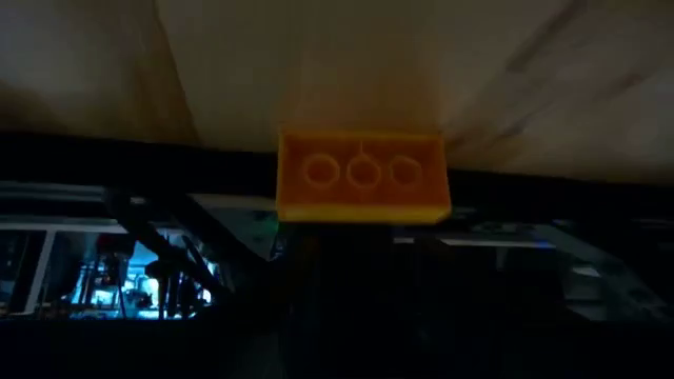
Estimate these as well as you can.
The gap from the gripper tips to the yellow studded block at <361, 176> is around 2.9 centimetres.
